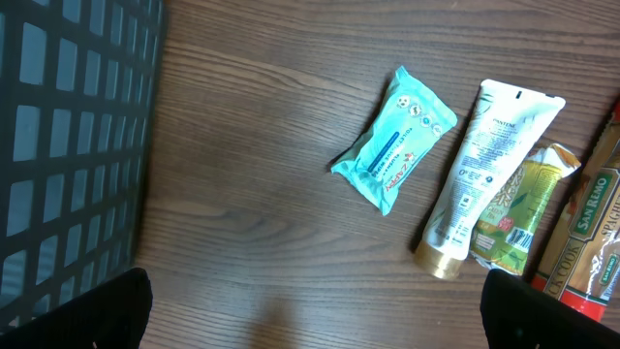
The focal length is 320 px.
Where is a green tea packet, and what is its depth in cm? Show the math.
Location: (505, 229)
Edges: (489, 267), (555, 143)
Apparent size = √((555 - 489)² + (267 - 143)²) = 140 px
Physical size ≈ 13.8 cm
Distance = focal length × physical size / apparent size = 320 × 13.8 / 140 = 31.5 cm
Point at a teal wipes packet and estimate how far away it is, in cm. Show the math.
Location: (384, 155)
Edges: (357, 188), (430, 91)
Apparent size = √((430 - 357)² + (188 - 91)²) = 121 px
Physical size ≈ 12.2 cm
Distance = focal length × physical size / apparent size = 320 × 12.2 / 121 = 32.3 cm
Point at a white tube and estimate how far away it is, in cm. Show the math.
Location: (515, 112)
Edges: (416, 263), (526, 89)
Apparent size = √((526 - 416)² + (263 - 89)²) = 206 px
Physical size ≈ 21.1 cm
Distance = focal length × physical size / apparent size = 320 × 21.1 / 206 = 32.8 cm
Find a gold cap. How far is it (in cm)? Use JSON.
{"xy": [438, 263], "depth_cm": 31.7}
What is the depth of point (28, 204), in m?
0.156
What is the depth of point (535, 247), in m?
0.368
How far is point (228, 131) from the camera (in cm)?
33.7
